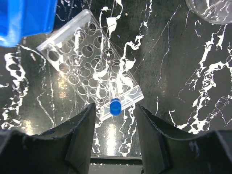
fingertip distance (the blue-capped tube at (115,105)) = 0.3cm
